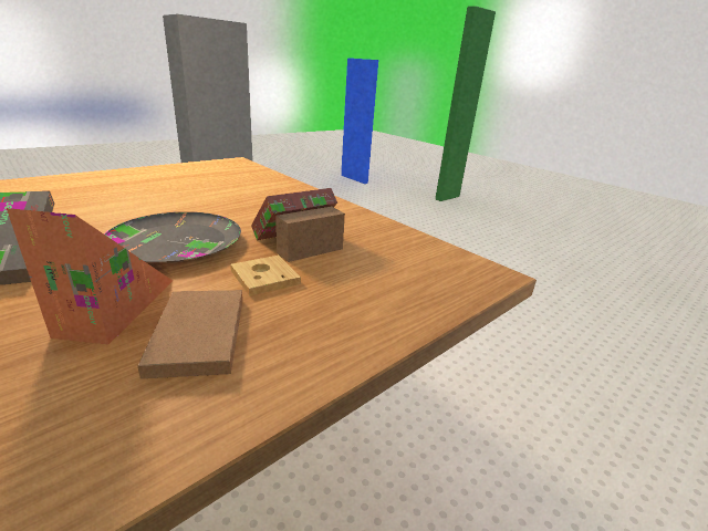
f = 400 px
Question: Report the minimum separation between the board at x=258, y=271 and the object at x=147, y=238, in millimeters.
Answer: 34

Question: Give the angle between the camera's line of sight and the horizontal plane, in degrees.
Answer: 27

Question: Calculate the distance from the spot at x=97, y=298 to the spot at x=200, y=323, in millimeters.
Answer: 92

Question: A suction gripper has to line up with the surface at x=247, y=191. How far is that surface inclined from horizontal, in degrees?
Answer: 0

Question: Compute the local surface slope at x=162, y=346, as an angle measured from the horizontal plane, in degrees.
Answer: 0

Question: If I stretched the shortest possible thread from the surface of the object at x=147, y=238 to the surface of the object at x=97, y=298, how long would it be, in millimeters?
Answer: 20

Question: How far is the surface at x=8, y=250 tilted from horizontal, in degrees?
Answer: 17

